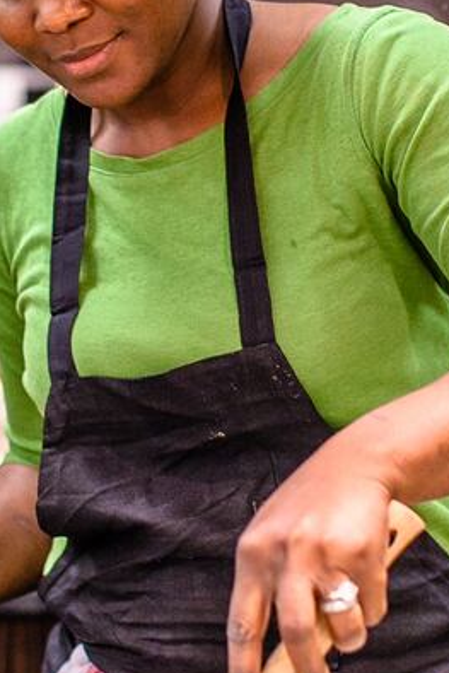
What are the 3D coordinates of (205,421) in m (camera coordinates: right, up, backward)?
(-0.02, -0.07, -1.55)

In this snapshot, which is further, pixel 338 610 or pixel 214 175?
pixel 214 175

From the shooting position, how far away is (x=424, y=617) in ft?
5.09

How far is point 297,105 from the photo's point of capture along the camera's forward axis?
1542 millimetres

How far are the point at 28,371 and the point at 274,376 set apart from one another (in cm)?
27

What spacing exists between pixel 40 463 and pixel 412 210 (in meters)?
0.45

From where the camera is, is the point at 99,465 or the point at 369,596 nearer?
the point at 369,596

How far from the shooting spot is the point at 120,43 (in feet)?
4.69

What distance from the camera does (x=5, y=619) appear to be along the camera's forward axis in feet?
8.44

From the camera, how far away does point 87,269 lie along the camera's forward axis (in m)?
1.62

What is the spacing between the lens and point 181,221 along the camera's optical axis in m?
1.56

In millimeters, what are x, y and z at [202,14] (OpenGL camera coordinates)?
(-18, 259, -1572)

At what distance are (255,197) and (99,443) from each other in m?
0.25

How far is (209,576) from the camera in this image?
156 centimetres

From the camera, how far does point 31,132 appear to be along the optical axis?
1.71 meters

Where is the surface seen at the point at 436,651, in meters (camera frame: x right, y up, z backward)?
(0.17, -0.26, -1.57)

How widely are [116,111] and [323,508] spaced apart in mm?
631

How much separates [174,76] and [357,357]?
0.27 metres

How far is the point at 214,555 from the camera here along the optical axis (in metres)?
1.56

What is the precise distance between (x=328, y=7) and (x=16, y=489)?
513 millimetres

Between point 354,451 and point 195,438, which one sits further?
point 195,438
